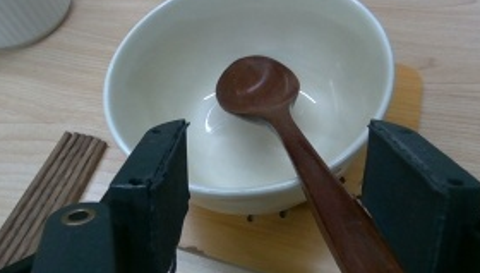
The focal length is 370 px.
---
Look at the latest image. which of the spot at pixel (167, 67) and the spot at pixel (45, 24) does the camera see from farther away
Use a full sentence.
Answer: When the spot at pixel (167, 67) and the spot at pixel (45, 24) are compared by camera distance, the farther is the spot at pixel (45, 24).
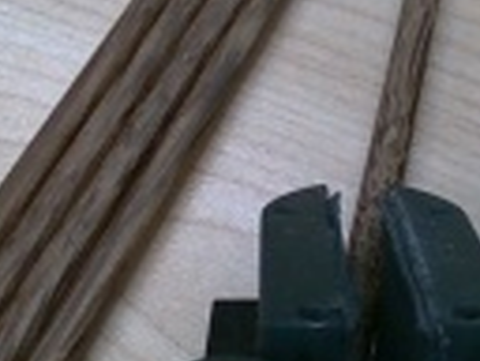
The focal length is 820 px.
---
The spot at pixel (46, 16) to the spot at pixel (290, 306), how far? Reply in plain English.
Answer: Straight-line distance, the spot at pixel (46, 16) to the spot at pixel (290, 306): 8.4 cm.
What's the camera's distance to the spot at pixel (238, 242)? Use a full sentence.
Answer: From the viewpoint of this photo, the spot at pixel (238, 242) is 12.0 cm away.
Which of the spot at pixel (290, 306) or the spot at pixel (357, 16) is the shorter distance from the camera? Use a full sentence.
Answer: For the spot at pixel (290, 306) versus the spot at pixel (357, 16), closer to the camera is the spot at pixel (290, 306).
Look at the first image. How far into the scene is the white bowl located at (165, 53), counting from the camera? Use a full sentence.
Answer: The white bowl located at (165, 53) has a depth from the camera of 19.0 cm.
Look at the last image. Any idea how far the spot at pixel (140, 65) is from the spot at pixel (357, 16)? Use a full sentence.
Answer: Going straight from the spot at pixel (140, 65) to the spot at pixel (357, 16) covers 3.6 cm.
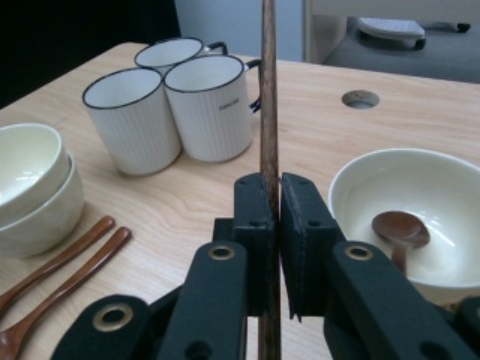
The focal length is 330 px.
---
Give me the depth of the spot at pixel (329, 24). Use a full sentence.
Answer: The distance from the camera to the spot at pixel (329, 24) comes out to 172.2 cm.
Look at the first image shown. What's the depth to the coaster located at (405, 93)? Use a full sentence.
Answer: The distance between the lens and the coaster located at (405, 93) is 21.2 cm.
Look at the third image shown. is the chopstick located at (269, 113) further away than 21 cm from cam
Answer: no
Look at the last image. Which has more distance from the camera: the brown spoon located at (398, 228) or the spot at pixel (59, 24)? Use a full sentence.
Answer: Comparing how far the spot at pixel (59, 24) and the brown spoon located at (398, 228) are from the camera, the farther is the spot at pixel (59, 24).
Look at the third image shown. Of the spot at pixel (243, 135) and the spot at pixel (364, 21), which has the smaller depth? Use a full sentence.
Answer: Of the spot at pixel (243, 135) and the spot at pixel (364, 21), the one in front from the camera's view is the spot at pixel (243, 135).
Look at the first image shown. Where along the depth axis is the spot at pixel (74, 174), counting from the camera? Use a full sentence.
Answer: The depth of the spot at pixel (74, 174) is 21.6 cm.
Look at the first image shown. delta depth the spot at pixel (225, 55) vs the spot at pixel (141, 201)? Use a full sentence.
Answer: The depth of the spot at pixel (225, 55) minus the depth of the spot at pixel (141, 201) comes out to 13.8 cm.
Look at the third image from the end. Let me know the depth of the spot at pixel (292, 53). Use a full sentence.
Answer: The picture puts the spot at pixel (292, 53) at a depth of 20.3 cm.
